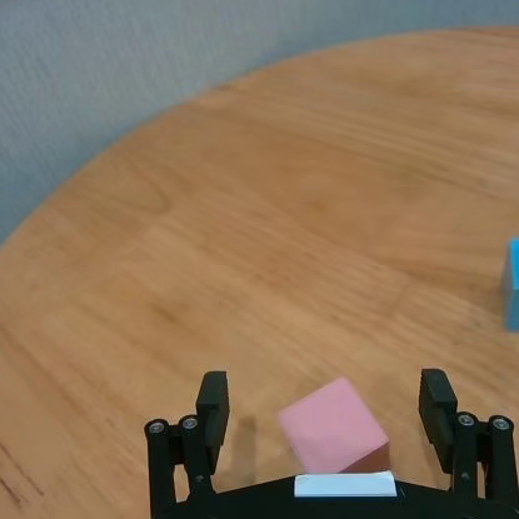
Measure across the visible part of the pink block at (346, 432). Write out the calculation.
True size ≈ 3.0 cm
Endpoints: (299, 459), (375, 417)
Apparent size = √((375 - 299)² + (459 - 417)²) = 87 px
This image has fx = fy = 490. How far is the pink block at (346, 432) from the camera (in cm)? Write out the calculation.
Distance = focal length × true size / apparent size = 490 × 3.0 / 87 = 16.9 cm
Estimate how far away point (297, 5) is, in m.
0.451
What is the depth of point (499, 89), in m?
0.361
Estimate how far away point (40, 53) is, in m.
0.351
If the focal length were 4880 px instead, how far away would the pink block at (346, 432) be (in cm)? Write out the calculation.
Distance = focal length × true size / apparent size = 4880 × 3.0 / 87 = 168.3 cm
